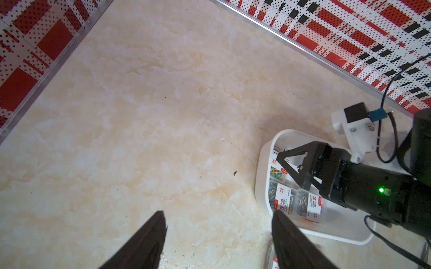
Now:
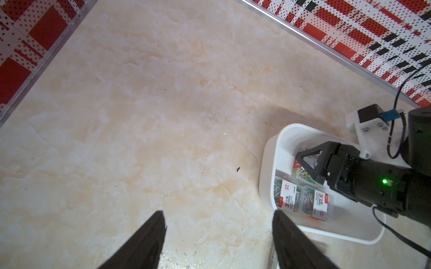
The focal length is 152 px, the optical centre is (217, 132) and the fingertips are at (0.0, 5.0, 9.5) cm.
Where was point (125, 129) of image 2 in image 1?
[127, 134]
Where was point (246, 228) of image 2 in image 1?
[243, 230]
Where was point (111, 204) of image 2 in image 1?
[112, 207]
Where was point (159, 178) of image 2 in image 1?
[158, 182]
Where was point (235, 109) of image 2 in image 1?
[232, 115]
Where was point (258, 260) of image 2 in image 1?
[254, 262]
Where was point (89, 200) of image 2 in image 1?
[92, 203]
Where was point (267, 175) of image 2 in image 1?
[263, 179]
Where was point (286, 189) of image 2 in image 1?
[281, 192]
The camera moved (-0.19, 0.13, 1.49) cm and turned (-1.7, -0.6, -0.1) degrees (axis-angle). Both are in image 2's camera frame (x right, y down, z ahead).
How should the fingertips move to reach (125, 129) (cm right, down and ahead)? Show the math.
In image 1: (127, 134)
Lens distortion: small
Corrected for the turn = (127, 134) rotated by (1.7, 0.6, 0.1) degrees = (129, 129)
Parallax in x = 129 - 125 = 4 px, too small to triangulate
Depth ≈ 26.4 cm
Right of the camera ≈ -16.1 cm
Down from the camera ≈ -0.7 cm
From the fingertips = (right, down, depth) - fingertips = (-16.1, -0.7, 26.4) - (0.0, 5.0, 9.5) = (-16.1, -5.7, 16.9) cm
Between the fingers? no
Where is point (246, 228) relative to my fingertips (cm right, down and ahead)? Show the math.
In image 1: (243, 230)
Lens distortion: small
Corrected for the turn = (243, 230) rotated by (1.7, 0.6, 0.1) degrees = (244, 224)
Parallax in y = 224 - 228 = -4 px, too small to triangulate
Depth ≈ 28.1 cm
Right of the camera ≈ 5.3 cm
Down from the camera ≈ 16.6 cm
From the fingertips = (right, down, depth) - fingertips = (5.3, 16.6, 28.1) - (0.0, 5.0, 9.5) = (5.3, 11.6, 18.6) cm
Between the fingers? no
